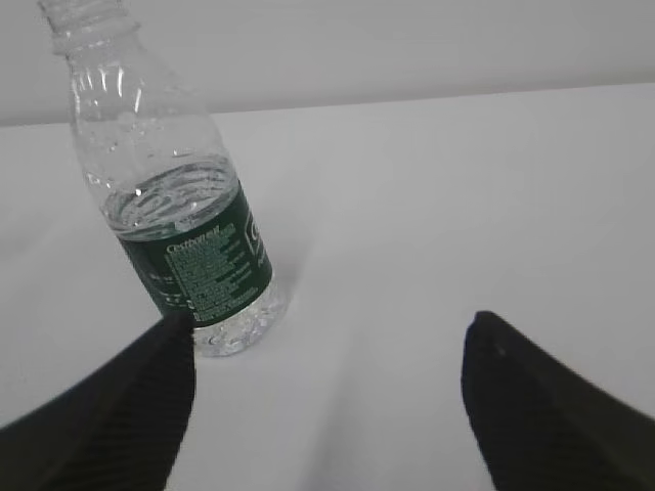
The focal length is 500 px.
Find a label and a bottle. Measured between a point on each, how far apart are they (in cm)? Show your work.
Label: at (210, 270), depth ≈ 23.5 cm
Bottle: at (160, 176), depth ≈ 21.3 cm
Offset in the image plane ≈ 4.5 cm
Depth offset = 23.5 - 21.3 = 2.2 cm
Total distance = √(offset in the image plane² + depth offset²) = √(4.5² + 2.2²) = 5.0 cm
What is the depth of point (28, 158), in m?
0.521
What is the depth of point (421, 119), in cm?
42.6
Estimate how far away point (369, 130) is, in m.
0.429
